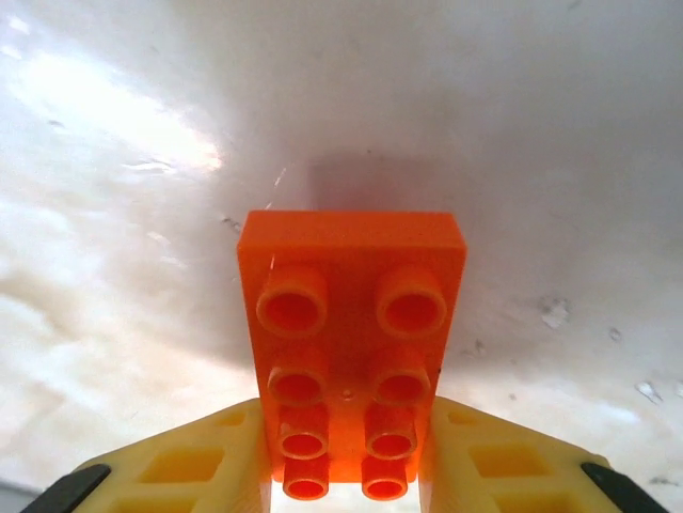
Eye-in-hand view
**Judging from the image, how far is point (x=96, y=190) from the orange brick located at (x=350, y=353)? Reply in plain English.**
The direct distance between point (x=96, y=190) and the orange brick located at (x=350, y=353) works out to 2.1 inches.

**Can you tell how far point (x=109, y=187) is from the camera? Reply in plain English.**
Relative to the camera, point (x=109, y=187) sits at a depth of 3.0 inches.

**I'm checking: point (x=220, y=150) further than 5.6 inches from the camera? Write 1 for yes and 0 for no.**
0

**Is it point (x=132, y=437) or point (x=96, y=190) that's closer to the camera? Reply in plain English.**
For point (x=132, y=437) versus point (x=96, y=190), closer to the camera is point (x=96, y=190).

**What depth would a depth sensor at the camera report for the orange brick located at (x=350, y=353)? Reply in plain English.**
Along the camera's viewing axis, the orange brick located at (x=350, y=353) is 2.6 inches out.

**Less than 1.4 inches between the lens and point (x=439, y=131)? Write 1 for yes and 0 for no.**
0

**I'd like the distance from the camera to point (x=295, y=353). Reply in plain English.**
Along the camera's viewing axis, point (x=295, y=353) is 2.6 inches out.

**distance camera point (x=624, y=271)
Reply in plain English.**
Point (x=624, y=271) lies at roughly 3.3 inches from the camera.

